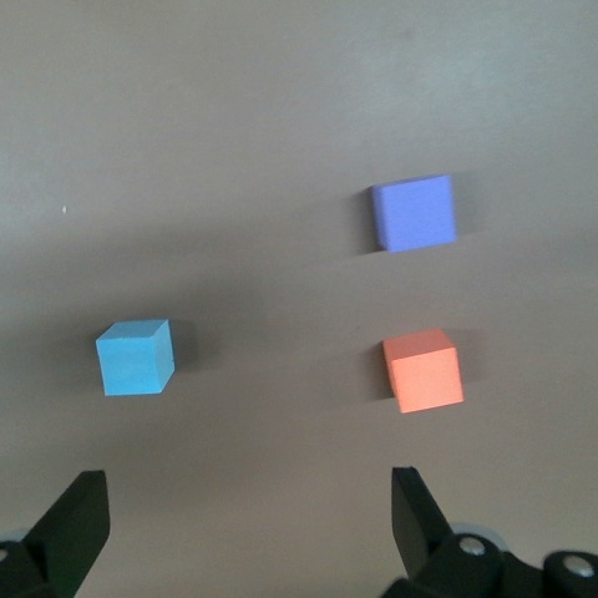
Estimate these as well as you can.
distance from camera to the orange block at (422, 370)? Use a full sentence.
The z-distance from the camera to the orange block at (422, 370) is 47 cm.
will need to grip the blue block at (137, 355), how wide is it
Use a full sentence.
The physical width of the blue block at (137, 355) comes out to 8 cm.
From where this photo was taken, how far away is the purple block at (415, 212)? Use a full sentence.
Measured from the camera, the purple block at (415, 212) is 43 cm away.
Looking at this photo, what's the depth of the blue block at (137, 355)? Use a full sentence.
The camera sees the blue block at (137, 355) at a depth of 48 cm.
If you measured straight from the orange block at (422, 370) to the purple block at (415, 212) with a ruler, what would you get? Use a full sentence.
Between the orange block at (422, 370) and the purple block at (415, 212), the distance is 16 cm.
